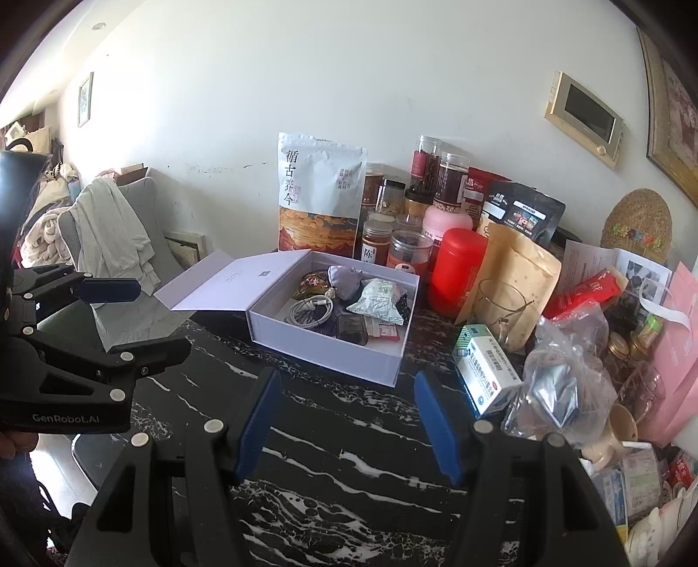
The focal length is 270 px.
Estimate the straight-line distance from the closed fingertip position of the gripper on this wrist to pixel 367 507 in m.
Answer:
0.198

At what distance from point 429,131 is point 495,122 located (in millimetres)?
168

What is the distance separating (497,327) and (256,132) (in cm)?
79.6

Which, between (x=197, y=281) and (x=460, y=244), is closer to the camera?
(x=460, y=244)

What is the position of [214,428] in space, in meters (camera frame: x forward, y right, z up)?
(0.071, -0.042, -0.040)

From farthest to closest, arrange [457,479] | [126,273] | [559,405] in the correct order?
[126,273] → [559,405] → [457,479]

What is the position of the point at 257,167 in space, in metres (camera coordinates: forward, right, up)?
(0.715, -0.273, 0.411)

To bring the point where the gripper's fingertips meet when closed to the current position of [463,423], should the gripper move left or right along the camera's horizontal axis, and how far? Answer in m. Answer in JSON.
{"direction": "right", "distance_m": 0.039}

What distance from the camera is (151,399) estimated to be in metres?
0.279

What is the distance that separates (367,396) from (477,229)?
0.403m

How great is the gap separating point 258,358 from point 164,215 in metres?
1.012

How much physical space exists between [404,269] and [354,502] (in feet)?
1.332

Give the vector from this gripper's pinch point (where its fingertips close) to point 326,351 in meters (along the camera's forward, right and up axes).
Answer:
(0.225, -0.028, -0.031)

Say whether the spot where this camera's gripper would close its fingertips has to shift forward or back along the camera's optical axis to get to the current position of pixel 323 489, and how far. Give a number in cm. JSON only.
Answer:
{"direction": "forward", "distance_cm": 10.2}

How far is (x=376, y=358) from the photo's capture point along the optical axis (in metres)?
0.333

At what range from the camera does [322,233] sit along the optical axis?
524mm

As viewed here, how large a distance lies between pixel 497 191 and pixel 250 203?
713 millimetres

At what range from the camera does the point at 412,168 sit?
1.818ft

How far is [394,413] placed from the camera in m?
0.319

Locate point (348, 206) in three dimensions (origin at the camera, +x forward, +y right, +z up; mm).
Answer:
(491, 3, 182)

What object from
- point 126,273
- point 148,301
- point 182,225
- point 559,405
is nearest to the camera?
point 559,405

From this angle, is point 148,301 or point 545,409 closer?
point 545,409

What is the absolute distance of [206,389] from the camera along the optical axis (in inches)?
12.39

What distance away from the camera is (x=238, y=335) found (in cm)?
40.5

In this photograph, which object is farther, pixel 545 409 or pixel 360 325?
pixel 360 325

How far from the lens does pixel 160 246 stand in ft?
2.792

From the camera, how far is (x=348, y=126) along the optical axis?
0.578 metres
